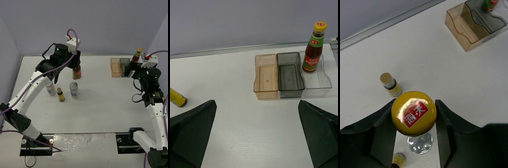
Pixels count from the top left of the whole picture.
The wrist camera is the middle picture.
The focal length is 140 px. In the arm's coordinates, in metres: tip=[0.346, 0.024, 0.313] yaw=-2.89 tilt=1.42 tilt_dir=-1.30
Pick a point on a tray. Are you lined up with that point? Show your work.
Tray: pixel (266, 91)
Where the gripper would land if lowered straight down: (273, 146)
Offset right in the image ≈ -0.007 m
Offset up in the image ≈ 0.150 m
Image right, in the arm's axes = (cos(yaw), sin(yaw)) = (cos(-2.89), sin(-2.89)) = (-0.969, -0.249)
Image up, in the arm's axes = (-sin(yaw), cos(yaw)) = (0.249, -0.969)
Move = offset right * image right + offset up * image up = -0.007 * (-0.969, -0.249) + 0.150 * (0.249, -0.969) = (0.044, -0.144) m
Target = tip + move = (0.346, 0.024) + (0.044, -0.144) = (0.390, -0.120) m
Distance to move = sqrt(0.044^2 + (-0.144)^2) = 0.151 m
Lined up (within 0.02 m)? 0.151 >= 0.02, so no
